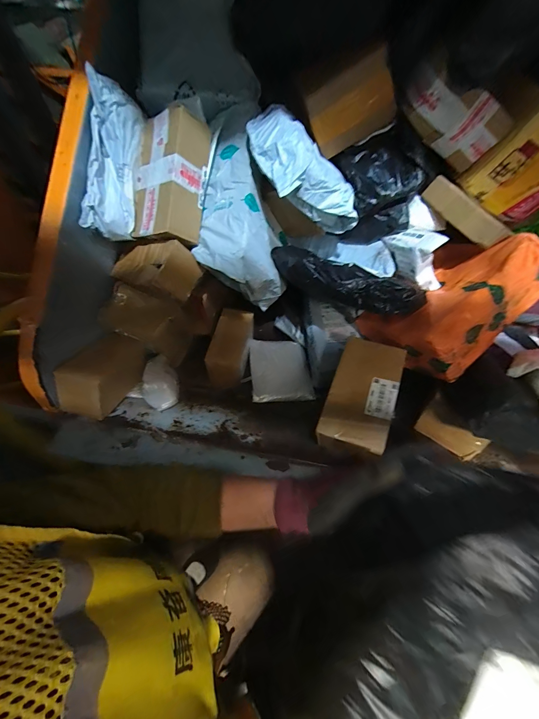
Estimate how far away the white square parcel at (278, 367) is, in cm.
73.2
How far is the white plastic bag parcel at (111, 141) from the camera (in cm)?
52.5
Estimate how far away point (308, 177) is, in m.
0.476
